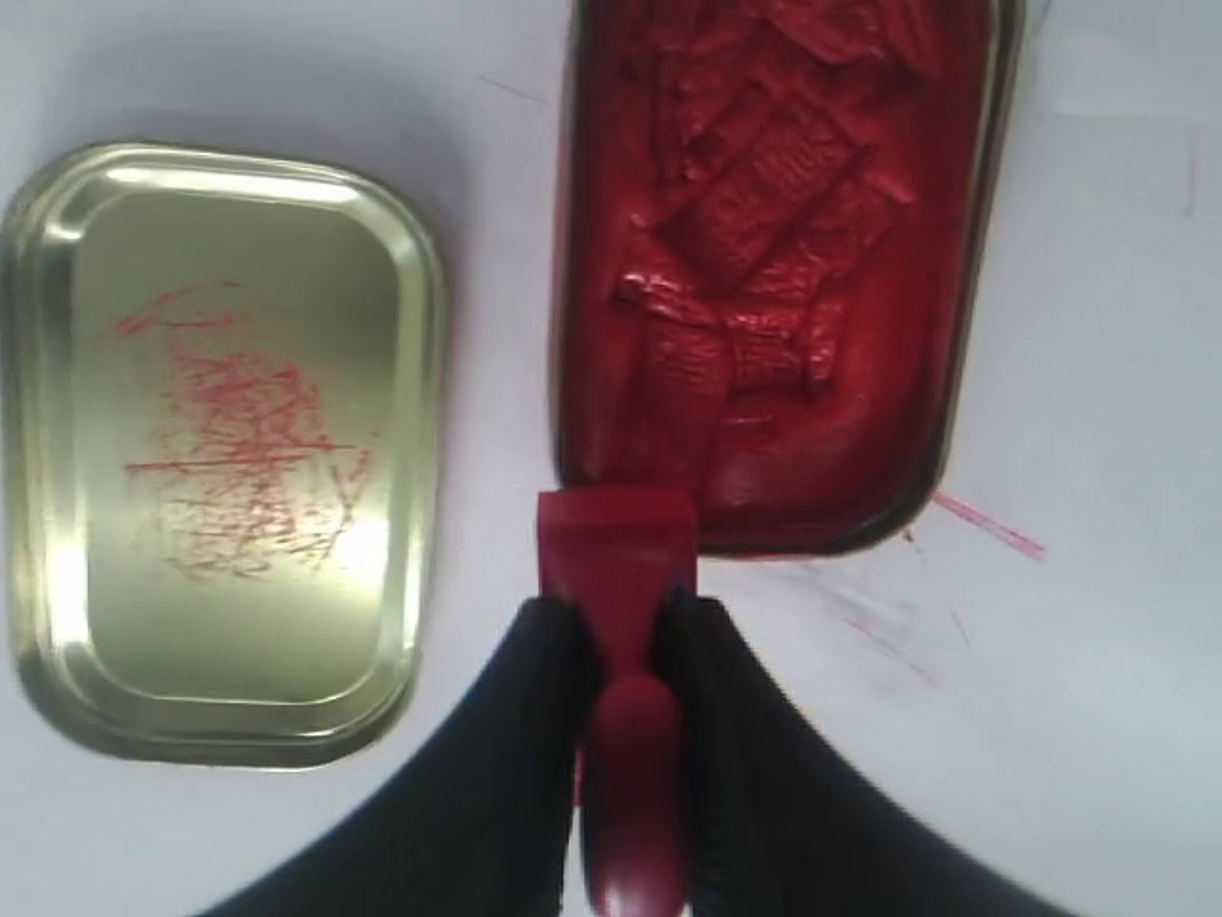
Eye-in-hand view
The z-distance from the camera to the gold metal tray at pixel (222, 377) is twenty centimetres.
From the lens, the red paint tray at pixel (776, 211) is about nineteen centimetres away.
